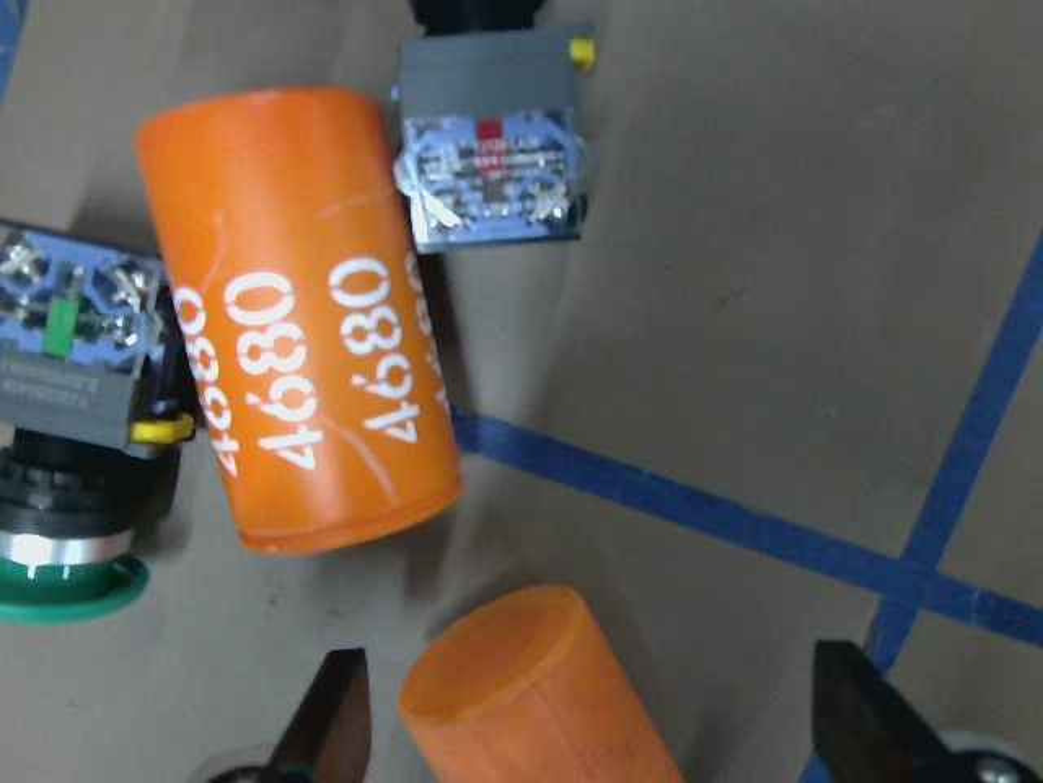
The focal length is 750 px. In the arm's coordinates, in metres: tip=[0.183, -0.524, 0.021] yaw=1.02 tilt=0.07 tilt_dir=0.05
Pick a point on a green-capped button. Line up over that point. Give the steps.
Green-capped button: pixel (66, 539)
Spot straight below the gripper: (584, 664)
Gap right in the picture ≈ -0.099 m
Gap up in the picture ≈ 0.034 m
Picture right, in the arm's axes = (cos(yaw), sin(yaw)) = (cos(1.02), sin(1.02)) = (0.523, 0.852)
Picture up, in the arm's axes = (-sin(yaw), cos(yaw)) = (-0.852, 0.523)
Move = gap right × picture right + gap up × picture up = -0.099 × (0.523, 0.852) + 0.034 × (-0.852, 0.523) = (-0.081, -0.067) m
New position = tip + move = (0.183, -0.524) + (-0.081, -0.067) = (0.102, -0.591) m
Length of the move = √((-0.081)² + (-0.067)²) = 0.105 m
Lined up before the move (within 0.02 m)? 0.105 ≥ 0.02, so no
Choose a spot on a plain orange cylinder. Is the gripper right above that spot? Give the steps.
Plain orange cylinder: pixel (538, 685)
Spot straight below the gripper: (584, 664)
Gap right in the picture ≈ -0.011 m
Gap up in the picture ≈ 0.004 m
Picture right, in the arm's axes = (cos(yaw), sin(yaw)) = (cos(1.02), sin(1.02)) = (0.523, 0.852)
Picture up, in the arm's axes = (-sin(yaw), cos(yaw)) = (-0.852, 0.523)
Move = gap right × picture right + gap up × picture up = -0.011 × (0.523, 0.852) + 0.004 × (-0.852, 0.523) = (-0.009, -0.007) m
New position = tip + move = (0.183, -0.524) + (-0.009, -0.007) = (0.174, -0.531) m
Length of the move = √((-0.009)² + (-0.007)²) = 0.011 m
Lined up (within 0.02 m)? 0.011 < 0.02, so yes
